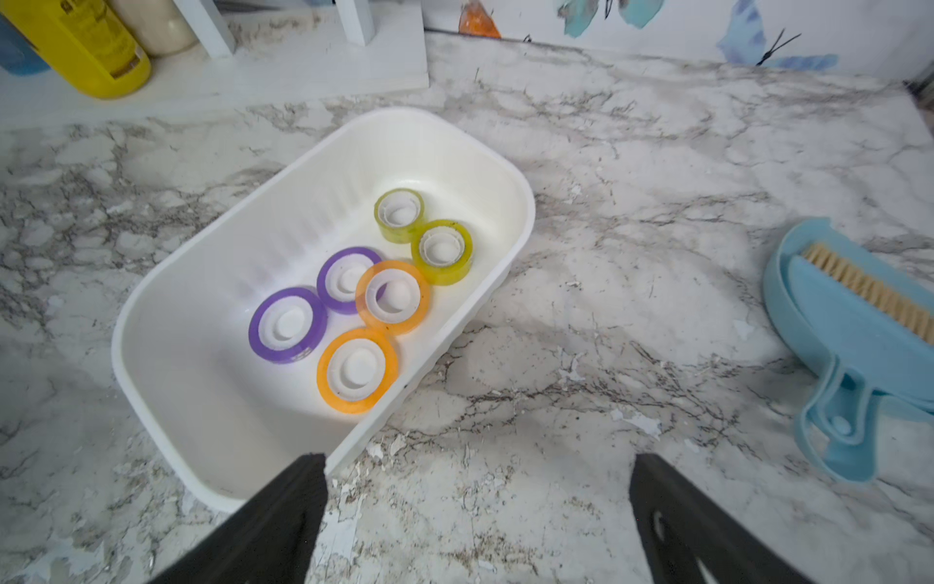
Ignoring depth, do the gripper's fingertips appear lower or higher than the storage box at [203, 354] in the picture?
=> lower
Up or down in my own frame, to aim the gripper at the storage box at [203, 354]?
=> down
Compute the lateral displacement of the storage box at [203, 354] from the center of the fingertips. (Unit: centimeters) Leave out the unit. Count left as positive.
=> 17.7
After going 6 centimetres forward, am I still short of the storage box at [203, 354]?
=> yes
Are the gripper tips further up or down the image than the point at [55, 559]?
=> up
